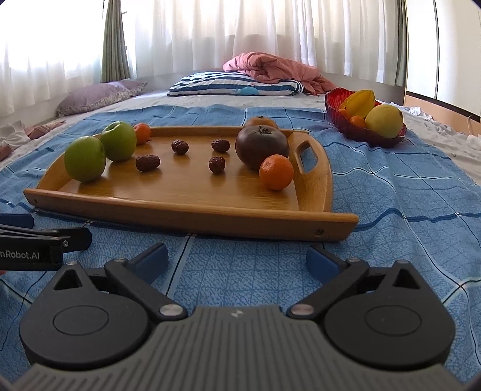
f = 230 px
Input: Which is more compact in actual size, the small orange at (276, 171) or the green apple at (84, 158)?
a: the green apple
b: the small orange
Output: b: the small orange
Input: Toward the small orange at (276, 171): must the red bowl at (356, 133) shift left or right in the frame?
a: left
b: right
Output: a: left
Input: Which horizontal direction does the red bowl at (356, 133) take toward the green apple at (84, 158) in this image, right or left?
a: left
b: right
Output: a: left
Input: The small orange at (276, 171) is fixed. To meet it, should the red bowl at (356, 133) go farther from the camera or closer to the camera? Pick one of those two.
a: closer
b: farther
Output: a: closer
Input: To get to the green apple at (84, 158) in this view, which way must the wooden tray at (181, 196) slide, left or right?
a: right
b: left
Output: b: left
Input: From the camera's point of view, does the green apple at (84, 158) need to move closer or farther to get to the red bowl at (356, 133)?
a: farther
b: closer
Output: a: farther
